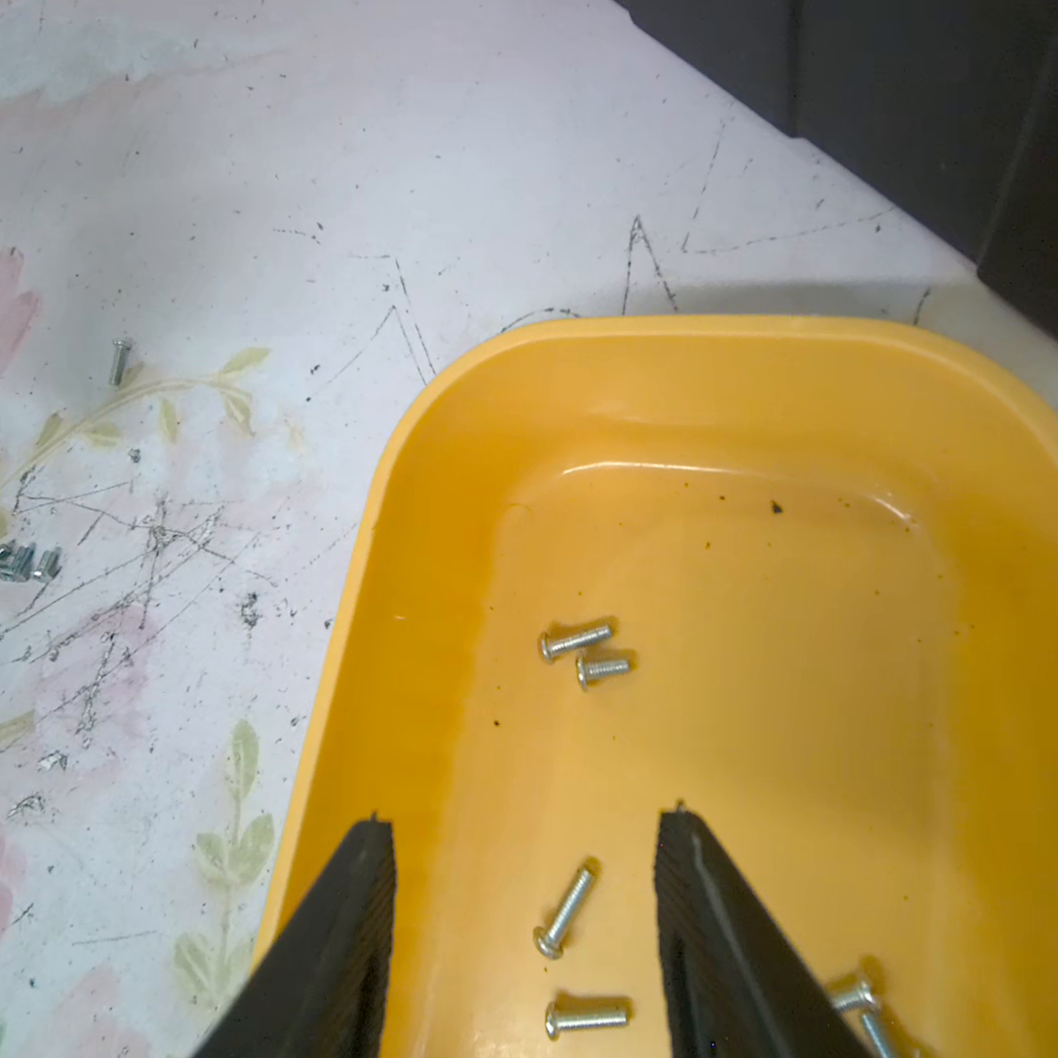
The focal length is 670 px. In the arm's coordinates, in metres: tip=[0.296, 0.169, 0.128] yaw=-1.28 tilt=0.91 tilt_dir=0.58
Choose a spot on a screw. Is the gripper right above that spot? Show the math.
Screw: pixel (549, 937)
Where the gripper would land: (652, 813)
Offset right in the picture ~ -0.031 m
Offset up in the picture ~ -0.030 m
Picture right, in the arm's axes = (cos(yaw), sin(yaw)) = (cos(-1.28), sin(-1.28)) = (0.287, -0.958)
Picture up, in the arm's axes = (-sin(yaw), cos(yaw)) = (0.958, 0.287)
Move = offset right * picture right + offset up * picture up = -0.031 * (0.287, -0.958) + (-0.030) * (0.958, 0.287) = (-0.038, 0.021) m
Target = tip + move = (0.296, 0.169) + (-0.038, 0.021) = (0.258, 0.190) m
Distance to move = sqrt((-0.038)**2 + 0.021**2) = 0.043 m
Lined up (within 0.02 m)? 0.043 >= 0.02, so no
